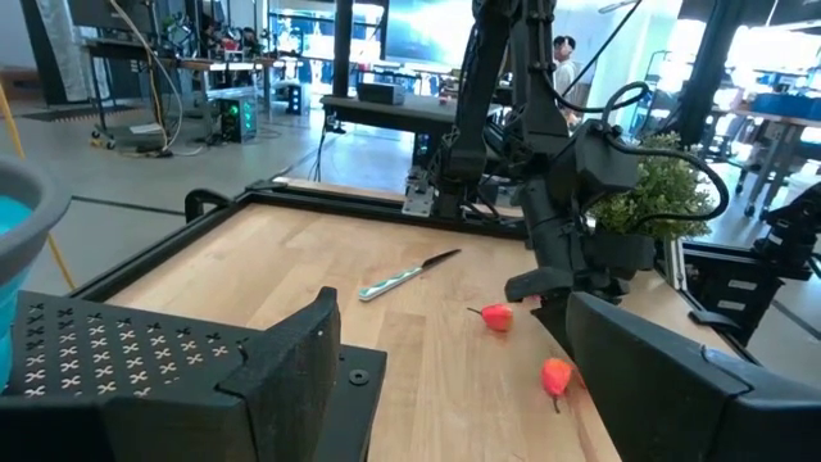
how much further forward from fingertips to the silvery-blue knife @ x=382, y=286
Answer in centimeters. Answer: Close to 37.6 cm.
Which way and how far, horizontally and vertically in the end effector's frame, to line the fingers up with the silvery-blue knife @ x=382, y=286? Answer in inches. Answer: It's 2.0 in to the left and 7.3 in down in the gripper's frame.
